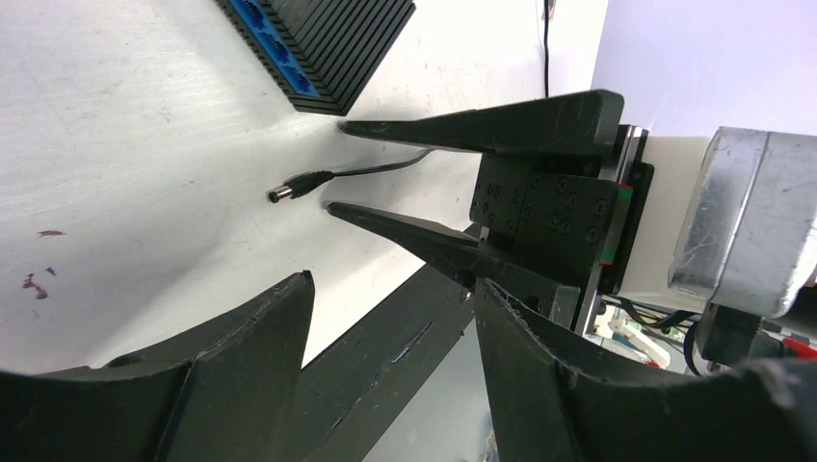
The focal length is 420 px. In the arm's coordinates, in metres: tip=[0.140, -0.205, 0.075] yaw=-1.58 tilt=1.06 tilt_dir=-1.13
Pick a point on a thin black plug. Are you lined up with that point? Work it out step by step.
Thin black plug: pixel (302, 183)
Spot straight below the gripper: (261, 234)
Error right in the image ~ 0.023 m
Error up in the image ~ 0.017 m
Image right, in the arm's axes = (cos(yaw), sin(yaw)) = (cos(-1.58), sin(-1.58)) = (-0.009, -1.000)
Image up, in the arm's axes = (-sin(yaw), cos(yaw)) = (1.000, -0.009)
Move = error right * image right + error up * image up = 0.023 * (-0.009, -1.000) + 0.017 * (1.000, -0.009) = (0.017, -0.023) m
Goal = tip + move = (0.140, -0.205) + (0.017, -0.023) = (0.157, -0.228) m
Length of the move = sqrt(0.017**2 + (-0.023)**2) = 0.029 m
Lined up (within 0.02 m)? 0.029 >= 0.02, so no
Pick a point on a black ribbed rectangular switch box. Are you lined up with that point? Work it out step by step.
Black ribbed rectangular switch box: pixel (319, 40)
Spot straight below the gripper: (261, 234)
Error right in the image ~ 0.018 m
Error up in the image ~ 0.077 m
Image right, in the arm's axes = (cos(yaw), sin(yaw)) = (cos(-1.58), sin(-1.58)) = (-0.009, -1.000)
Image up, in the arm's axes = (-sin(yaw), cos(yaw)) = (1.000, -0.009)
Move = error right * image right + error up * image up = 0.018 * (-0.009, -1.000) + 0.077 * (1.000, -0.009) = (0.077, -0.019) m
Goal = tip + move = (0.140, -0.205) + (0.077, -0.019) = (0.217, -0.224) m
Length of the move = sqrt(0.077**2 + (-0.019)**2) = 0.079 m
Lined up (within 0.02 m)? 0.079 >= 0.02, so no
